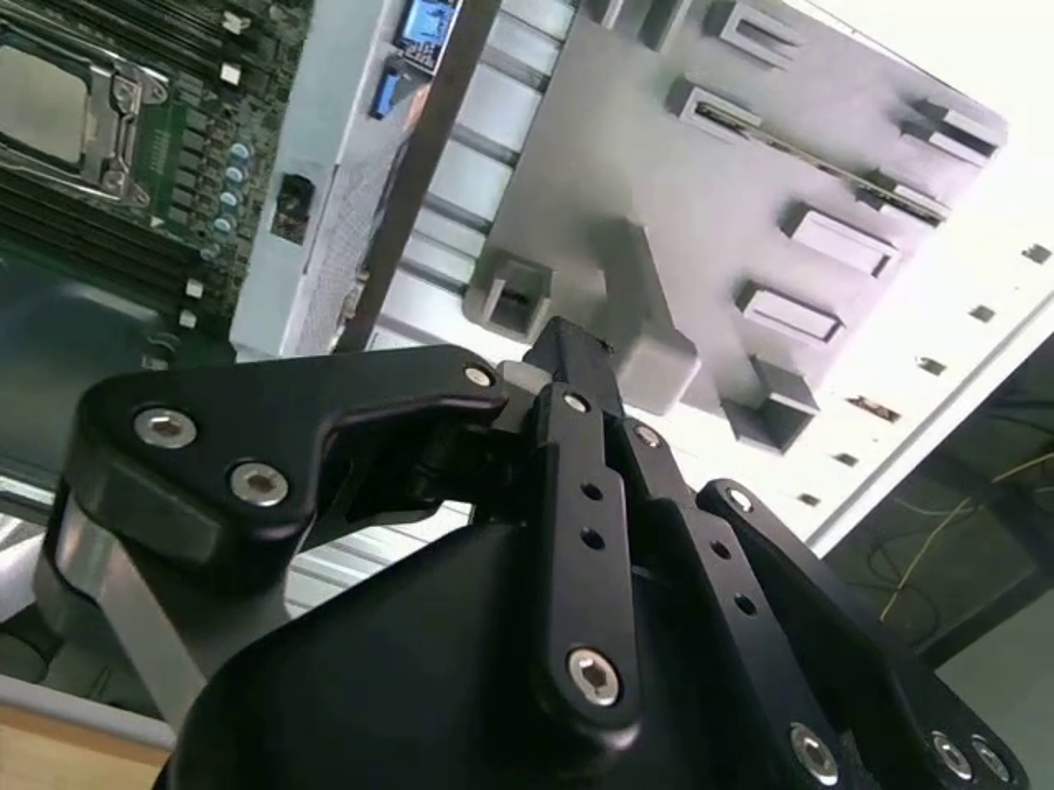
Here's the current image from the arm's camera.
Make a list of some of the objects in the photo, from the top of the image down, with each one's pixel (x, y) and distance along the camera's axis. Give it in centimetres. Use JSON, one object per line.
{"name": "black memory slot", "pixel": [132, 35], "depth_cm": 29.6}
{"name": "green circuit board", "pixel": [139, 139], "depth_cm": 32.0}
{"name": "gray plastic panel", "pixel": [608, 142], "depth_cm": 32.6}
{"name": "gray plastic panel", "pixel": [292, 297], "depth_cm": 19.9}
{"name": "metal server chassis", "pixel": [600, 619], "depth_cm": 7.3}

